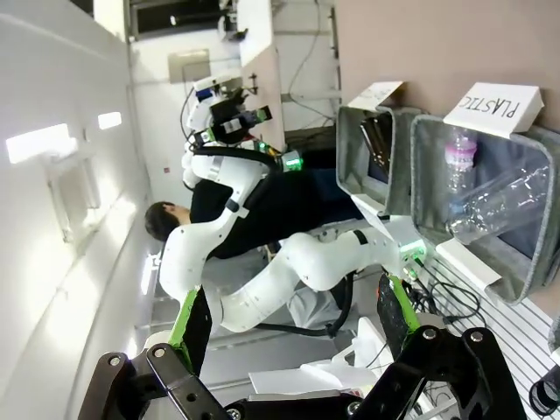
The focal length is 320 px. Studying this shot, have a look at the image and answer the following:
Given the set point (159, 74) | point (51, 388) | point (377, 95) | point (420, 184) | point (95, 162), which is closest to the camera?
point (420, 184)

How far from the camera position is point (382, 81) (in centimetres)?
70.8

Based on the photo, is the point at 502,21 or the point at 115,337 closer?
the point at 502,21

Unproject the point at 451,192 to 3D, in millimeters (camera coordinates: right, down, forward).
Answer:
(319, -43, 536)

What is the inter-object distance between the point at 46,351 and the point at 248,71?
2.531 m

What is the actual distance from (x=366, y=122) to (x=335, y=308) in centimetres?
221.2

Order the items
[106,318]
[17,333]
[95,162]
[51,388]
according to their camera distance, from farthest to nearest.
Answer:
[95,162]
[106,318]
[51,388]
[17,333]

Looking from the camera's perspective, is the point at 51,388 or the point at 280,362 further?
the point at 280,362

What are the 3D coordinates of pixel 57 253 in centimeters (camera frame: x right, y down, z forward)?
(-172.7, 28.7, 204.5)

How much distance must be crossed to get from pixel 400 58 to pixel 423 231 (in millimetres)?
381

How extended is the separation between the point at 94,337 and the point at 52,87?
2258 mm

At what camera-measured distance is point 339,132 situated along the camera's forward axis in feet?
2.757

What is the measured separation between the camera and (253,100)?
7.454 feet

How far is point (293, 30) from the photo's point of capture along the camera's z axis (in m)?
1.883

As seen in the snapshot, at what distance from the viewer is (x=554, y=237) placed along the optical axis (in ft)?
0.947

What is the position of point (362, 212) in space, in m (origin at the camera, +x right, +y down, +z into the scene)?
(0.200, -0.010, 0.757)

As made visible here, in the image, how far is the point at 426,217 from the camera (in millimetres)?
564

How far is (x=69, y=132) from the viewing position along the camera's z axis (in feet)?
8.137

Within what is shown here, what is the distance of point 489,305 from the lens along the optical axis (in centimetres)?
63.8

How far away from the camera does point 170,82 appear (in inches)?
184.88

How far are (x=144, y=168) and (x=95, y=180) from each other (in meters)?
2.196

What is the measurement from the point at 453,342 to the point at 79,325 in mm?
2796

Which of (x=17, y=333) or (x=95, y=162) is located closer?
(x=17, y=333)
